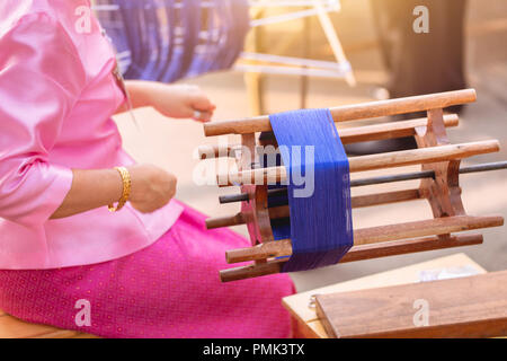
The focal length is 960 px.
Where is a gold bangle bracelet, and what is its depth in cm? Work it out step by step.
Position in the image: (125, 190)
Opposite edges: (118, 210), (126, 168)
Size in pixels = √((126 − 118)² + (210 − 168)²) = 43 px
True size ≈ 6.2 cm
Distance from the camera = focal length × true size ÷ size in pixels = 960 × 6.2 ÷ 43 = 138.4 cm
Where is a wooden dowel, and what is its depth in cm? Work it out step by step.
Position in the image: (370, 163)
Opposite edges: (219, 181), (498, 147)
Size in pixels = √((498 − 219)² + (181 − 147)²) = 281 px
True size ≈ 36.3 cm
Distance from the camera = focal length × true size ÷ size in pixels = 960 × 36.3 ÷ 281 = 124.0 cm
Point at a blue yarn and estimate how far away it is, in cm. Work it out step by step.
Position in the image: (327, 196)
Opposite edges: (308, 109), (321, 266)
Size in pixels = √((321 − 308)² + (266 − 109)²) = 158 px
True size ≈ 20.8 cm
Distance from the camera = focal length × true size ÷ size in pixels = 960 × 20.8 ÷ 158 = 126.4 cm
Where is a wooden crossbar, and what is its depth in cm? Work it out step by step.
Position in the image: (374, 236)
Opposite edges: (225, 256), (503, 218)
Size in pixels = √((503 − 225)² + (256 − 218)²) = 281 px
True size ≈ 37.0 cm
Distance from the camera = focal length × true size ÷ size in pixels = 960 × 37.0 ÷ 281 = 126.4 cm
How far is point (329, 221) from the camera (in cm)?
127.6
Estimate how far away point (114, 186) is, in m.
1.399
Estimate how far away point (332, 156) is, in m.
1.251
